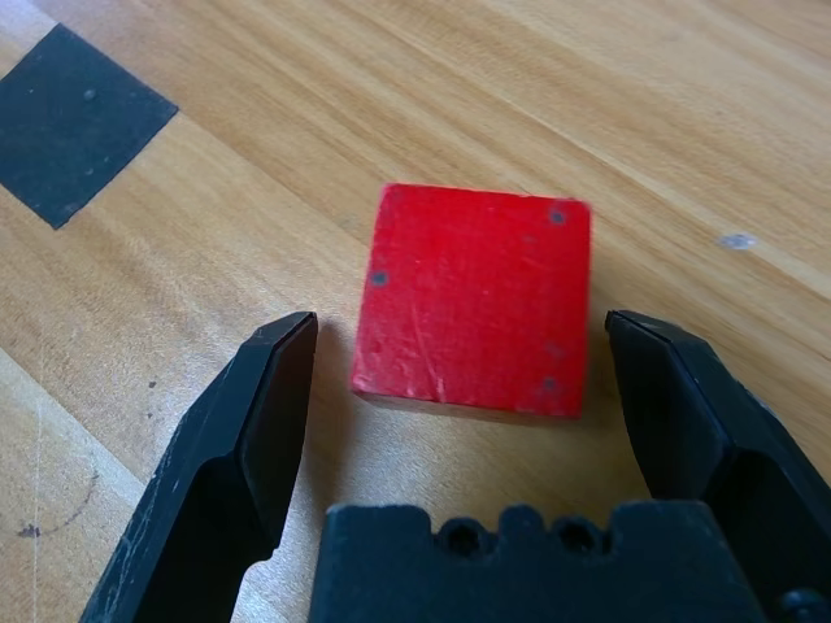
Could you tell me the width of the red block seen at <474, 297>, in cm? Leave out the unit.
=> 4.5
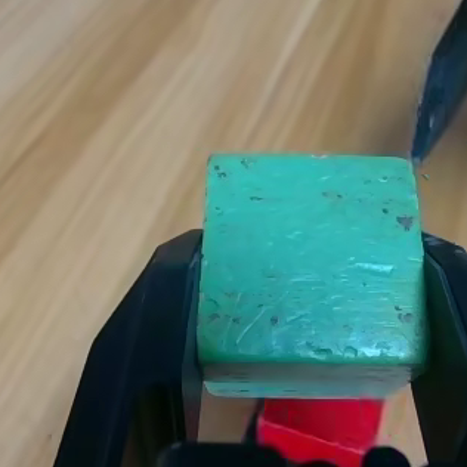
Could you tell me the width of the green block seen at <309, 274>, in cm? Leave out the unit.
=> 3.9
